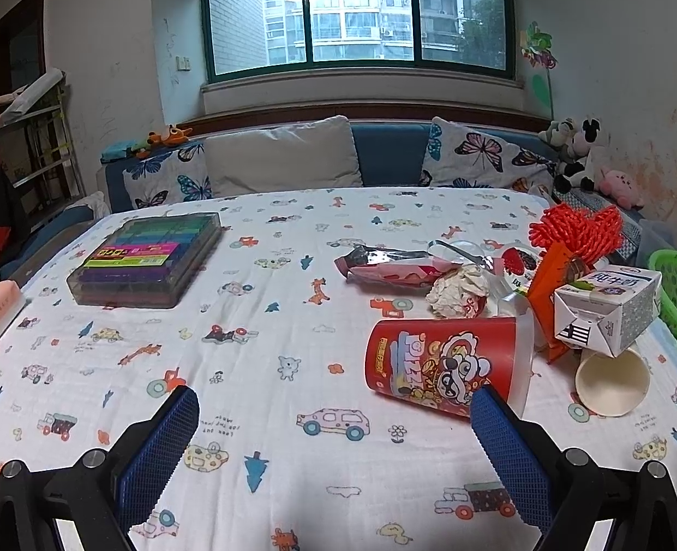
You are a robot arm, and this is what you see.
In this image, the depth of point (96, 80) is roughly 1199 millimeters.
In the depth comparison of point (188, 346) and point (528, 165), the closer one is point (188, 346).
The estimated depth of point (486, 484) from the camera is 179 millimeters.
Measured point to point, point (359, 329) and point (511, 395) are 171 millimeters apart.
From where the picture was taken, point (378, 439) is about 221 millimeters away.
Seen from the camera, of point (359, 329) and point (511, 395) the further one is point (359, 329).
